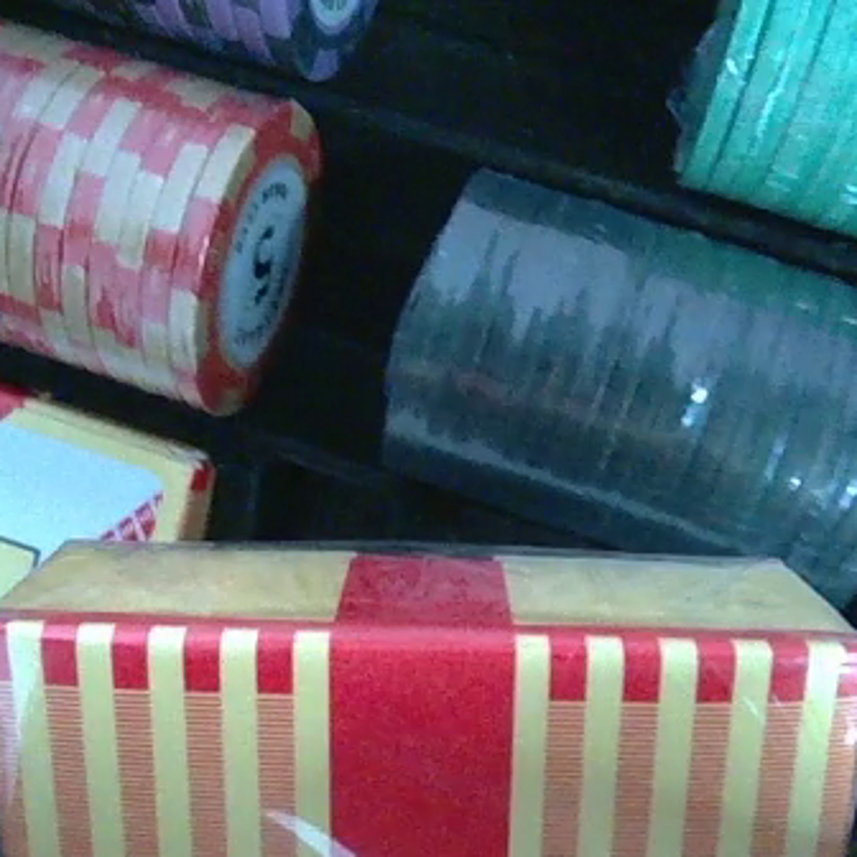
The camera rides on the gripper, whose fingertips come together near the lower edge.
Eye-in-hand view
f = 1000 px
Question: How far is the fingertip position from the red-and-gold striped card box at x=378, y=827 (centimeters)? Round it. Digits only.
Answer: 3

